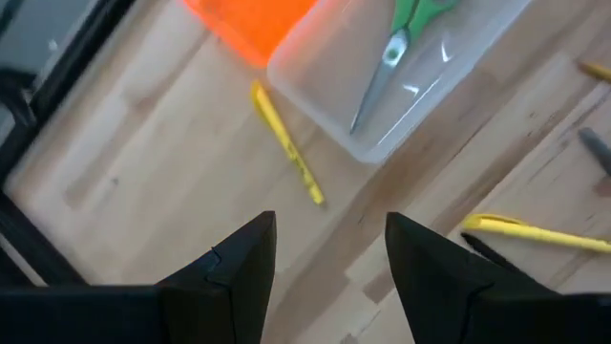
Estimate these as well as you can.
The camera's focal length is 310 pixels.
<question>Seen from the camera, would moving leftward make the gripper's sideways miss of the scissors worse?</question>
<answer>yes</answer>
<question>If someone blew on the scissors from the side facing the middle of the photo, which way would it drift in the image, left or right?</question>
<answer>right</answer>
